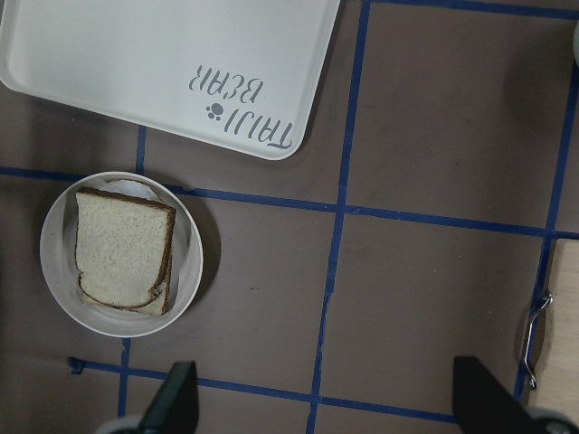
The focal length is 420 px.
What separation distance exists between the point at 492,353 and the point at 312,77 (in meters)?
0.38

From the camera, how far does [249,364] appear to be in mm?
522

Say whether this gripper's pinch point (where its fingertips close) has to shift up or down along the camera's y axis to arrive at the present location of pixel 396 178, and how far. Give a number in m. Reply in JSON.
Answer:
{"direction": "up", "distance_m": 0.102}

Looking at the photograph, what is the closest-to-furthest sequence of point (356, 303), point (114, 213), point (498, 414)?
point (498, 414) < point (114, 213) < point (356, 303)

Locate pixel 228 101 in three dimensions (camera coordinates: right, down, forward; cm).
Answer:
(-7.3, -13.3, 48.7)

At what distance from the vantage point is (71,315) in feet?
1.67

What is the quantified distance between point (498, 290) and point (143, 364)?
443 mm

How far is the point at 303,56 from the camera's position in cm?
47.4

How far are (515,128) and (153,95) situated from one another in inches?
16.27

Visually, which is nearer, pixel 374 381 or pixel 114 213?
pixel 114 213

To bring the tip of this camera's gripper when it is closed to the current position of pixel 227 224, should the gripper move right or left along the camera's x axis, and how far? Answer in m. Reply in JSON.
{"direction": "left", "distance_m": 0.089}

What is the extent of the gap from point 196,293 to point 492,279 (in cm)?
35.2

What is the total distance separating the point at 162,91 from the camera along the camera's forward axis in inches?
19.36

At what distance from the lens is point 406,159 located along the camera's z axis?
479mm

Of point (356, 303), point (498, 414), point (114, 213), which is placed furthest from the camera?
point (356, 303)

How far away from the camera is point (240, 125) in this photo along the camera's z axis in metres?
0.49

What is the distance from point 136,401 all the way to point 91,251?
0.21 meters

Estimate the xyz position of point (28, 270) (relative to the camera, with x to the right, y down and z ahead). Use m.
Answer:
(-0.336, 0.069, 0.536)

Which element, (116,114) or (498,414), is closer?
(498,414)

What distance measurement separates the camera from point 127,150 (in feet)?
1.66

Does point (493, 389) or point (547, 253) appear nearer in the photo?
point (493, 389)

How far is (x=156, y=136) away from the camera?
1.646ft

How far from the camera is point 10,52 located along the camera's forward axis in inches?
19.73

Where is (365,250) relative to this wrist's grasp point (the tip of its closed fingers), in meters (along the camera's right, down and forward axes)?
(0.075, -0.018, 0.334)

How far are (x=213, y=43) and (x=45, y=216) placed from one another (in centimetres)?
29.8

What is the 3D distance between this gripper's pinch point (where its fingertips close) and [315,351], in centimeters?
36.8

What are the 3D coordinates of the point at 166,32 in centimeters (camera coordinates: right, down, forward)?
(-14.4, -21.3, 48.4)
